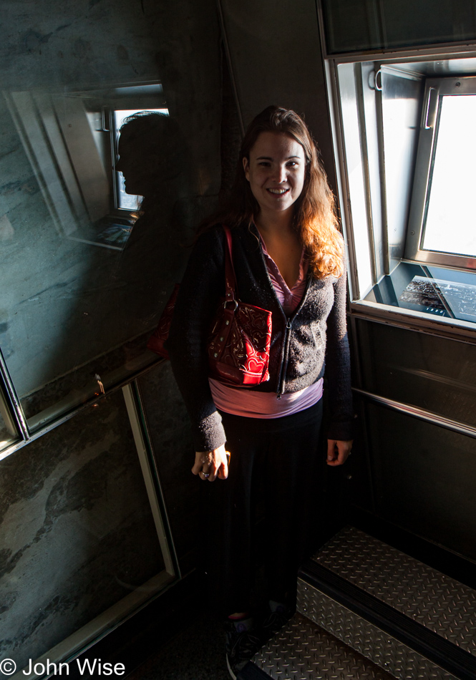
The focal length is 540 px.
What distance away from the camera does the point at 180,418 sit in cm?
235

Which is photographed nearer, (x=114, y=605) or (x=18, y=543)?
(x=18, y=543)

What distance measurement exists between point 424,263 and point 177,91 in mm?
1282

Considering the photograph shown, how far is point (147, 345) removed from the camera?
6.65 ft

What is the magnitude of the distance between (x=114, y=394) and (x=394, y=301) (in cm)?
118

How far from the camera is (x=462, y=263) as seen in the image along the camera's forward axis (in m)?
2.28

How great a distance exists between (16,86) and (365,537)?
2211 millimetres

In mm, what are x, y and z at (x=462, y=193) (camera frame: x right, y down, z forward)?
(921, -602, 2213)

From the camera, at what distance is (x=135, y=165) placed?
72.7 inches

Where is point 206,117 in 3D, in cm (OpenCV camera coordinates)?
(-12, -87, 211)

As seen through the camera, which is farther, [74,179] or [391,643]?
[391,643]

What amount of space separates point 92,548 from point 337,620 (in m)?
1.02

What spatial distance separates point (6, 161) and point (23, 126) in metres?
0.12

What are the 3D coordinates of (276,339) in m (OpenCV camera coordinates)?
(0.13, 0.00, 1.82)

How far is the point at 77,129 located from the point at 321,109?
848 millimetres

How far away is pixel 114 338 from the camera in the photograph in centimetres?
192

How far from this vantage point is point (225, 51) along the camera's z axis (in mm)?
2094

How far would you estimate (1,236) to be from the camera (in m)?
1.51

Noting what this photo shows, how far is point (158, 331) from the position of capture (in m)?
1.99

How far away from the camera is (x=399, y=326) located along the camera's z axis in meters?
2.13

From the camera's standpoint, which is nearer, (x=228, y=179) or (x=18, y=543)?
(x=18, y=543)
